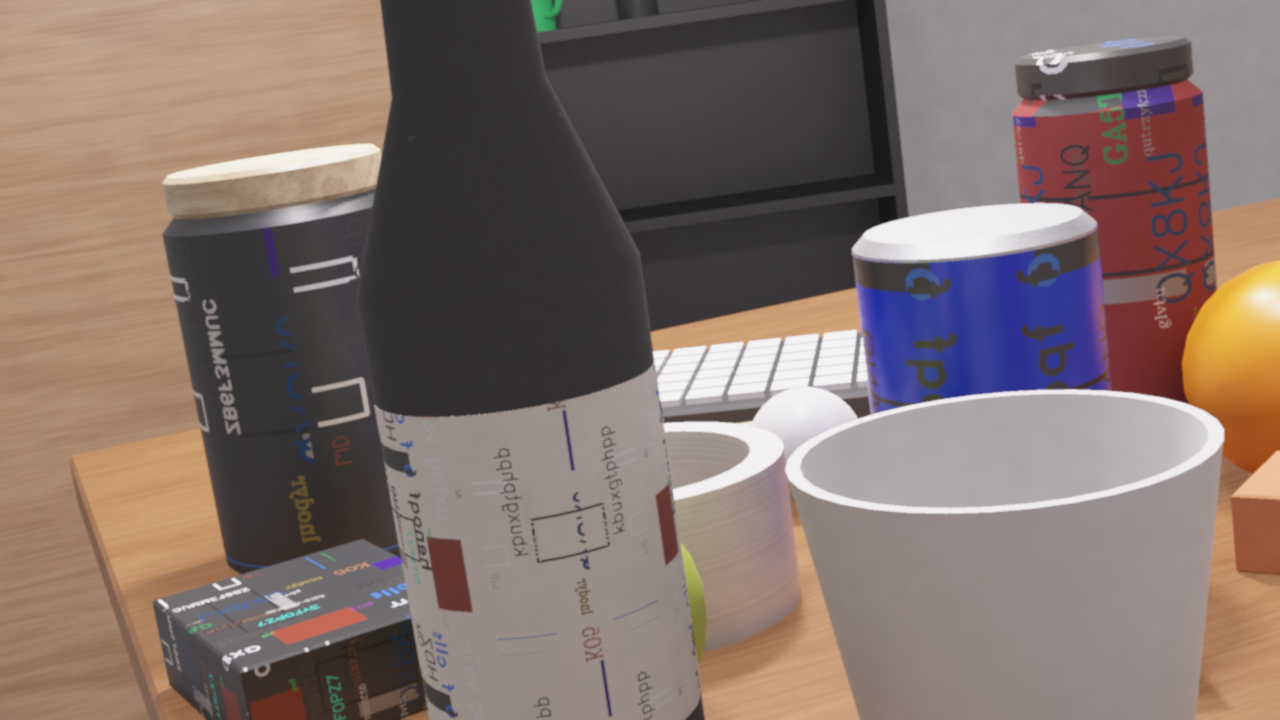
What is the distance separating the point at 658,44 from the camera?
2.601 m

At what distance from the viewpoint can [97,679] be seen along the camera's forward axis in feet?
5.506

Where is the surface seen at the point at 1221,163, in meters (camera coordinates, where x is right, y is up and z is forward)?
(1.348, 0.455, 3.970)

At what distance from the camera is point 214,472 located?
629 millimetres

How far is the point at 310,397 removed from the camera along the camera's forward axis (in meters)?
0.604

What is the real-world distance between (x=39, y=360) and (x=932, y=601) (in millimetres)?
1427

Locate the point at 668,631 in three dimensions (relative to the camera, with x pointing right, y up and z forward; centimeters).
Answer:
(0.6, -5.7, 35.9)

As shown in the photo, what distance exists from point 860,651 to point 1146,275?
29.5 cm

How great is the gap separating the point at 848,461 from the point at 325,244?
264 mm

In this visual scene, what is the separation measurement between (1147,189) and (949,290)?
0.465 feet

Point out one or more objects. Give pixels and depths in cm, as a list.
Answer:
- box (297,640): 48.0 cm

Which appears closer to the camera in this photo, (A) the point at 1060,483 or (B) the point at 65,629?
(A) the point at 1060,483

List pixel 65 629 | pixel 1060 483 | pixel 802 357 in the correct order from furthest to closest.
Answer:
pixel 65 629 → pixel 802 357 → pixel 1060 483

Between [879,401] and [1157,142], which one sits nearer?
[879,401]

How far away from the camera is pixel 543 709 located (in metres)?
0.348

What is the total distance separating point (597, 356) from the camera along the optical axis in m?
0.340

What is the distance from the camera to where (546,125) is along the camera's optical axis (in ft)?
1.122

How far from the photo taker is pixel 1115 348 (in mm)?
612
